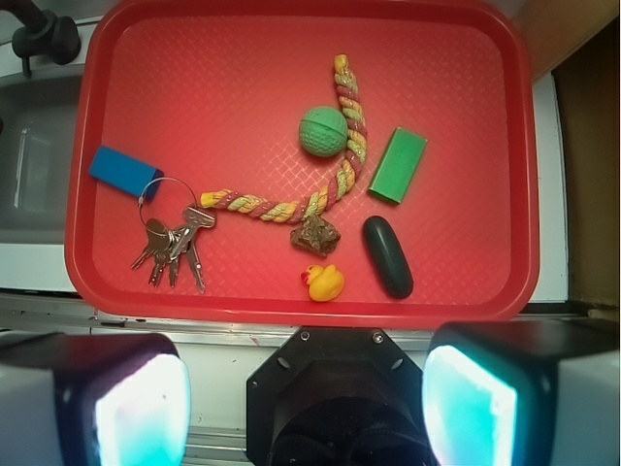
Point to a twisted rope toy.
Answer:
(334, 179)

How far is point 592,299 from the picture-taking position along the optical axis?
0.868ft

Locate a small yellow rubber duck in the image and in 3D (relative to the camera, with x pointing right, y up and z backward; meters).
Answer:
[324,282], at (0.024, -0.037, -0.264)

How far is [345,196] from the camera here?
282 mm

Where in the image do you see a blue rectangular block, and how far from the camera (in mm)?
(124,171), 280 mm

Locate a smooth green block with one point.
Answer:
(399, 165)

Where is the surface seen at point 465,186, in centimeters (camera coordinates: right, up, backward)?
(15.2, 4.5, -28.1)

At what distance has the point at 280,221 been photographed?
0.909 feet

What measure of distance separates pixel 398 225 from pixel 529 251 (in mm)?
115

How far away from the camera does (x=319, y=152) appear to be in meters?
0.26

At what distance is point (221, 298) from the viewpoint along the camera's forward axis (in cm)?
27.7

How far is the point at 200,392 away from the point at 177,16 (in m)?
0.35

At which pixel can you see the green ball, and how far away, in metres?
[322, 132], 0.255 metres

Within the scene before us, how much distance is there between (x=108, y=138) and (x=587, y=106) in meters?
0.44

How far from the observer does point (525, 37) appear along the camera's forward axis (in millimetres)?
276

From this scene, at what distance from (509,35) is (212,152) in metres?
0.30

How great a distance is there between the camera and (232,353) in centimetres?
27.8

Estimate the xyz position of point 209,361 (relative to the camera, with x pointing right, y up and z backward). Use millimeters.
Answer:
(-75, -109, -278)

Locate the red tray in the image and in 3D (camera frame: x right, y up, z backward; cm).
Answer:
(291,57), at (-0.3, 16.8, -29.3)

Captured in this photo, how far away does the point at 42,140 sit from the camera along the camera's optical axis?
29.8 cm
